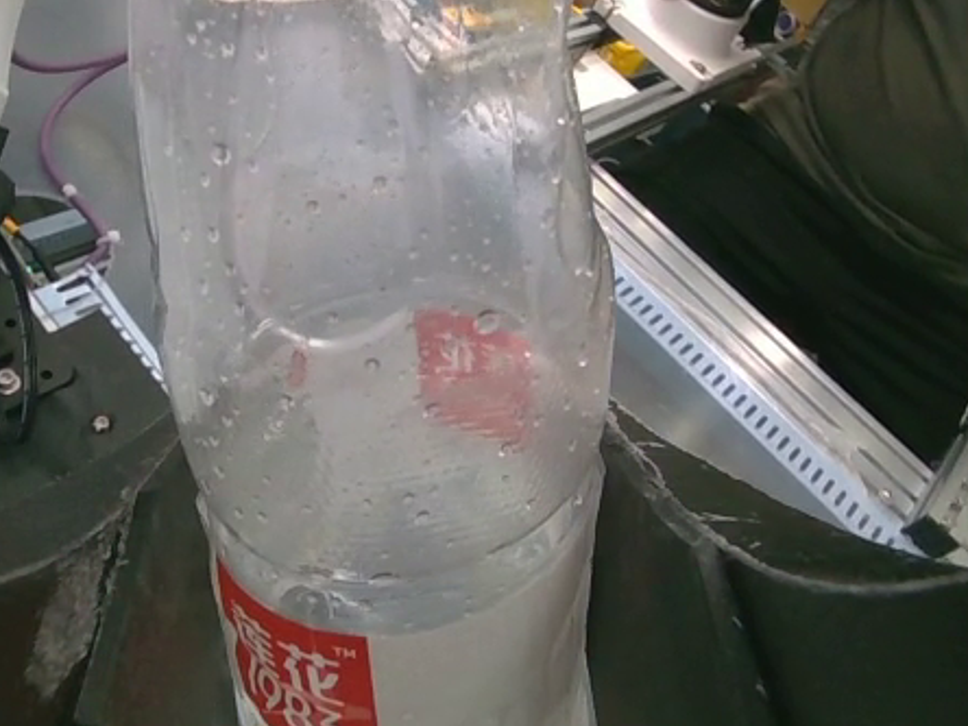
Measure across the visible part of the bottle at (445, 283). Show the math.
True span: about 5.2 cm
Edges: (164, 302), (609, 272)
Apparent span = sqrt((609 - 164)^2 + (302 - 272)^2) = 446 px
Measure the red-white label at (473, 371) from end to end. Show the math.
True span: about 1.3 cm
Edges: (473, 317), (473, 430)
Apparent span = 430 - 317 = 113 px
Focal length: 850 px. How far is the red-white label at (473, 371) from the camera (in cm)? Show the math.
Depth = focal length * true span / apparent span = 850 * 1.3 / 113 = 9.8 cm
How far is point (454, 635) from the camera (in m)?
0.097
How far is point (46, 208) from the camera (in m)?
0.551
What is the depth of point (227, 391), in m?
0.093
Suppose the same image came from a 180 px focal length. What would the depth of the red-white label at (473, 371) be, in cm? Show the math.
Depth = focal length * true span / apparent span = 180 * 1.3 / 113 = 2.1 cm
